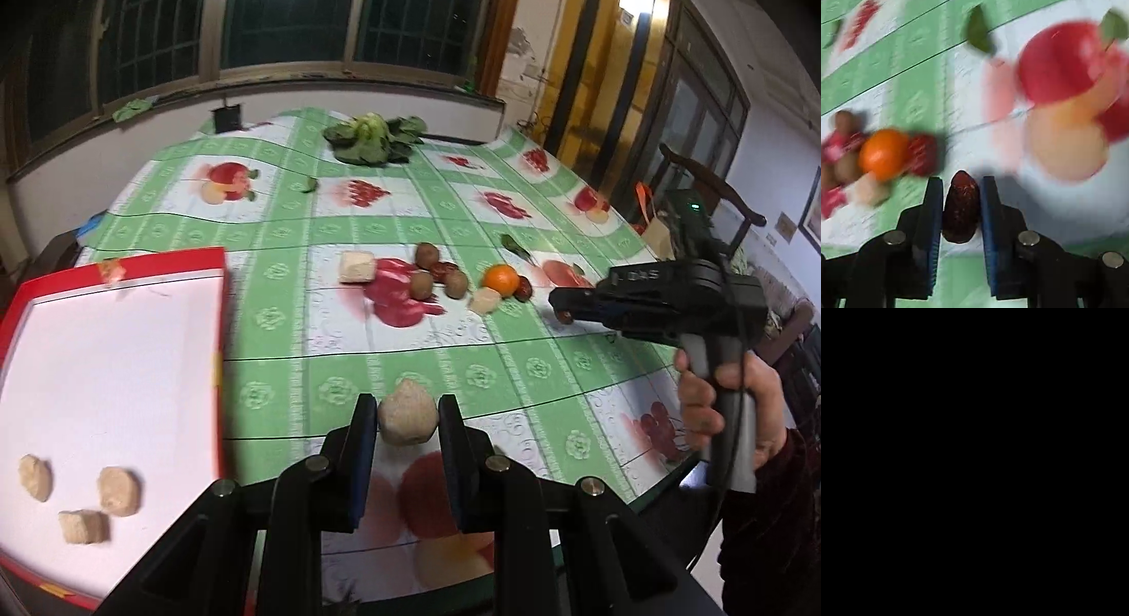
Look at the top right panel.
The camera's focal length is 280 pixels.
Operator: depth from camera for the point at (908,79)
Use cm.
Robot: 19.8
Operator: Estimate the distance between the camera and the point at (1069,66). Use cm.
Robot: 13.1
Operator: What's the distance to the date at (960,206) from the camera position in cm?
Robot: 11.6
Operator: From this vantage point, how far off is the point at (1055,39) in cm?
Robot: 14.0
Operator: How far is the point at (1094,183) from me, looking through this camera in cm?
Robot: 10.9
